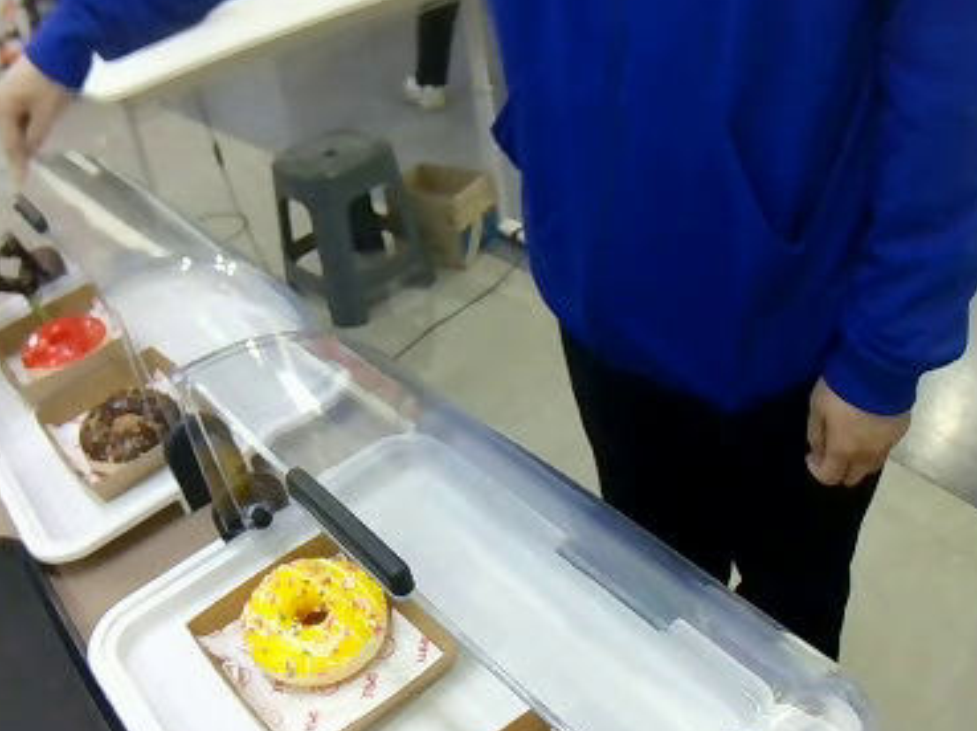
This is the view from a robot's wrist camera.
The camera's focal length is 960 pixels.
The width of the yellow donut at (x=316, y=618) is 9.5 cm.
